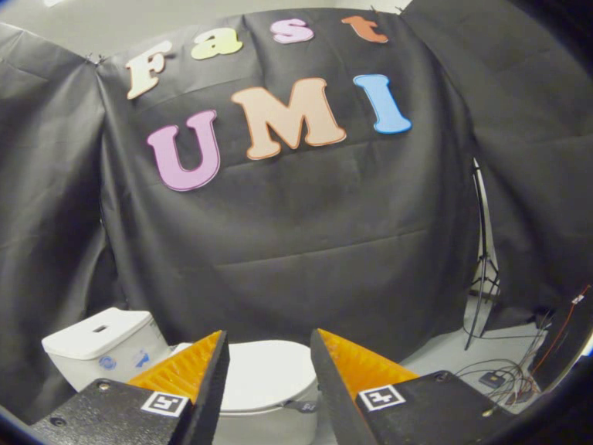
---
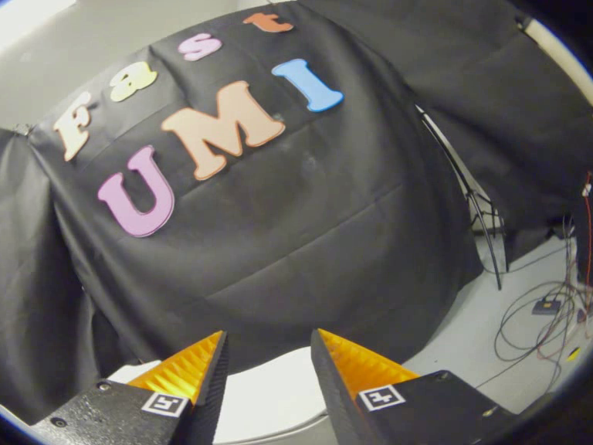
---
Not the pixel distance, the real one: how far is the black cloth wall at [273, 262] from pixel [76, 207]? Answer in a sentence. As the crow flies, the black cloth wall at [273, 262] to pixel [76, 207] is 0.817 meters.
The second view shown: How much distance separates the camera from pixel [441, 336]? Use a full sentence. The distance from the camera to pixel [441, 336] comes out to 0.603 meters.
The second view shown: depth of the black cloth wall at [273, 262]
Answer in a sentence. The depth of the black cloth wall at [273, 262] is 0.696 meters.
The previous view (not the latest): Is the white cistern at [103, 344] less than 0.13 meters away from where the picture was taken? No
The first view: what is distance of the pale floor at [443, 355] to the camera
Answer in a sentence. Looking through the camera, the pale floor at [443, 355] is about 0.651 meters away.
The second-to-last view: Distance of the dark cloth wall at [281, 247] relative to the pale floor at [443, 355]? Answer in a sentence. Going straight from the pale floor at [443, 355] to the dark cloth wall at [281, 247] covers 0.762 meters.
